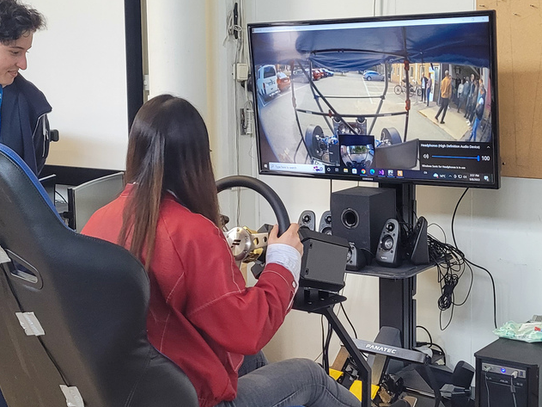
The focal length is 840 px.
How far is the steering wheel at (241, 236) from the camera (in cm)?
185.3
